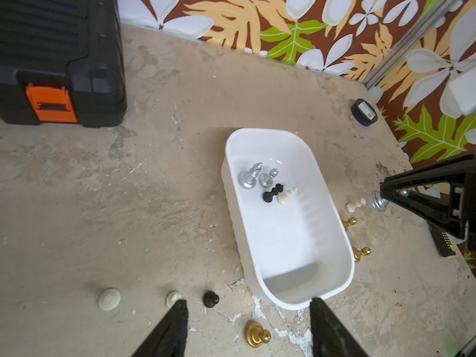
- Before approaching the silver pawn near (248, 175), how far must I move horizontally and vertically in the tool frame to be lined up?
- 0.2 in to the left, 2.0 in down
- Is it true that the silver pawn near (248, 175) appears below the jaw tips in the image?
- No
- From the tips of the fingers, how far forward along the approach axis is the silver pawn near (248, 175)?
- 10.2 in
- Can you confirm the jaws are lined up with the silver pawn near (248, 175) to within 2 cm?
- No
